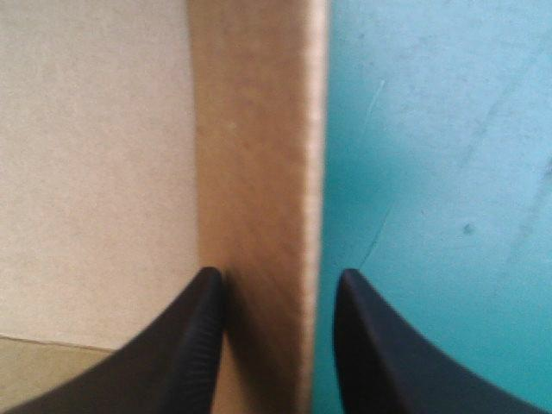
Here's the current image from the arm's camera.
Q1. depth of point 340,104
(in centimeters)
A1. The camera is 16.7 centimeters from point 340,104.

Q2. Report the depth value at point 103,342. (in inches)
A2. I'd estimate 8.1 inches.

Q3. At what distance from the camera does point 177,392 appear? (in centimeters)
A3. The camera is 7.0 centimeters from point 177,392.

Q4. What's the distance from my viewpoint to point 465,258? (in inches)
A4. Point 465,258 sits about 7.0 inches away.

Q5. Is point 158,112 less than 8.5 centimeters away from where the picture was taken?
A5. No

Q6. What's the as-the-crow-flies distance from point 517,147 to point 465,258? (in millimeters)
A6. That's roughly 48 millimeters.

